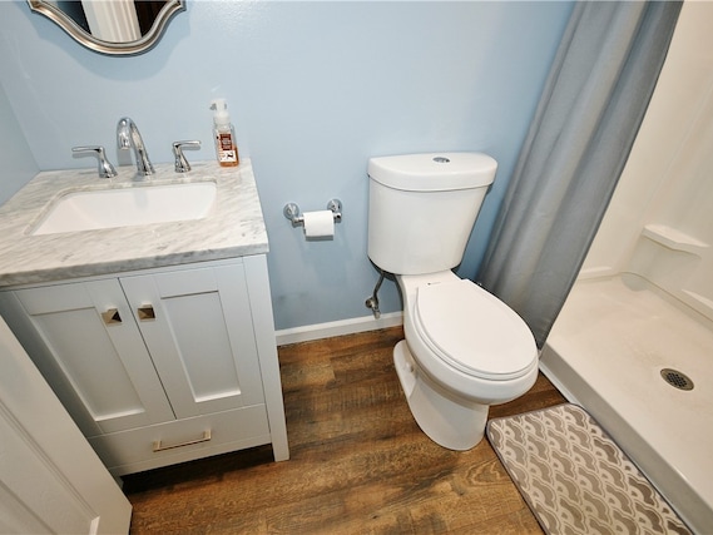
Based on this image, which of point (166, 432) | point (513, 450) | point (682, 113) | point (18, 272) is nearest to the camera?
point (18, 272)

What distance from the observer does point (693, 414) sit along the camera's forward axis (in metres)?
1.30

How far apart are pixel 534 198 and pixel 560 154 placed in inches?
6.5

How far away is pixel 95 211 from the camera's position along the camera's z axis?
99 centimetres

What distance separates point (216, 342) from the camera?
87 centimetres

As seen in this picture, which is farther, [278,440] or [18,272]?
[278,440]

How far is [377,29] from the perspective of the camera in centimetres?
105

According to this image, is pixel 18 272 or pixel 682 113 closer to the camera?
pixel 18 272

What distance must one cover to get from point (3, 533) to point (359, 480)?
34.7 inches

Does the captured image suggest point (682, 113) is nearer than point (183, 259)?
No

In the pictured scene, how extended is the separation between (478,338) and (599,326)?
98cm

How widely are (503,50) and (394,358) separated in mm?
1207

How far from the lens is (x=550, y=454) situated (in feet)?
4.08

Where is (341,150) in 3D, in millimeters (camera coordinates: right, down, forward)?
(-54, -395, 1208)

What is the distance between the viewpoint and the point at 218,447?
1.07m

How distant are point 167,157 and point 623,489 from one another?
1765 millimetres

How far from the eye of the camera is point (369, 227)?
1.36 meters

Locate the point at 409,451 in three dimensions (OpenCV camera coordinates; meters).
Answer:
(0.18, 0.64, 1.24)

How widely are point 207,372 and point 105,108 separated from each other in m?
0.80

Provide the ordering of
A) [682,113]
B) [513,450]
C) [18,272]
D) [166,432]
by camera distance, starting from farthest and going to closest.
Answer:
[682,113] > [513,450] > [166,432] > [18,272]

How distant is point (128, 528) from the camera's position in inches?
38.8

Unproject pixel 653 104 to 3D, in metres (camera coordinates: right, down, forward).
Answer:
(1.17, -0.64, 1.46)

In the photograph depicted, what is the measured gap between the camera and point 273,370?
3.08ft
